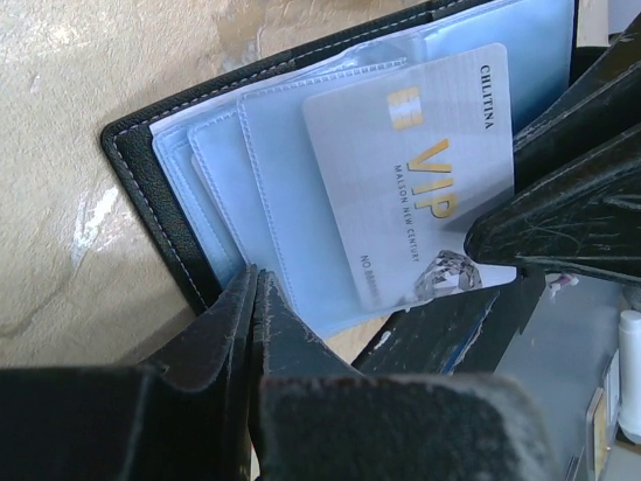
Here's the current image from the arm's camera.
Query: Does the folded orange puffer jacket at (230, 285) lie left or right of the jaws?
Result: folded orange puffer jacket not visible
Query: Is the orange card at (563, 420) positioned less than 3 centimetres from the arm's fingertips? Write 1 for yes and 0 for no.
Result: can't see any orange card
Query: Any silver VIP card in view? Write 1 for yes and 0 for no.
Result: 1
